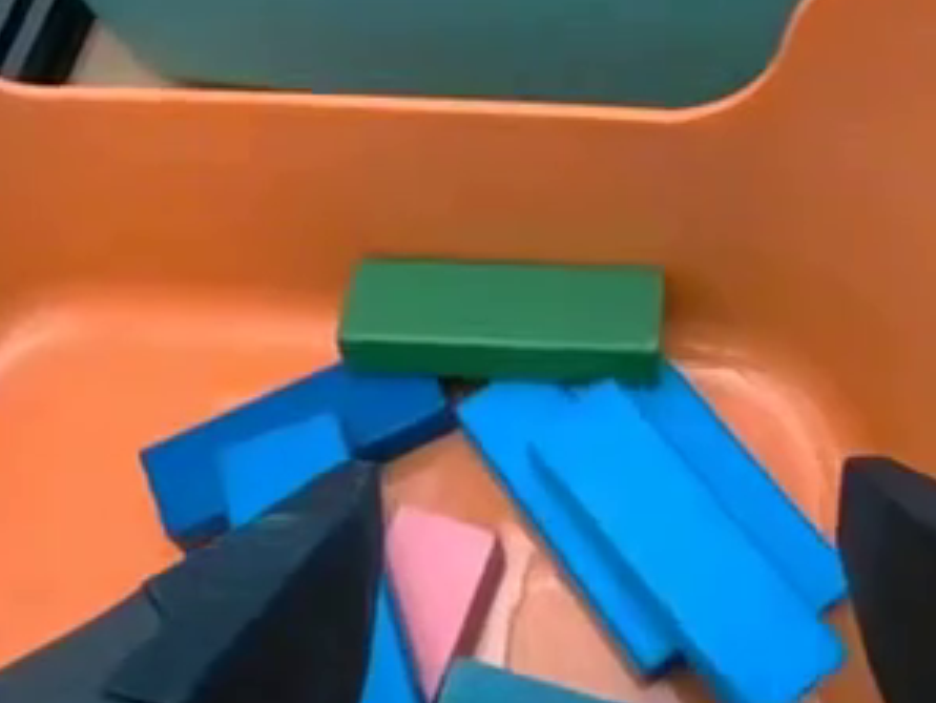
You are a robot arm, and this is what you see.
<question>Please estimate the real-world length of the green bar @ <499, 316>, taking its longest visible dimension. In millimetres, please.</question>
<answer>Roughly 76 mm.</answer>
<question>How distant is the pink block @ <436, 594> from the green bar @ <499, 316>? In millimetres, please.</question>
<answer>Roughly 66 mm.</answer>
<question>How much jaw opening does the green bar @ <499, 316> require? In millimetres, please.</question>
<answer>Roughly 28 mm.</answer>
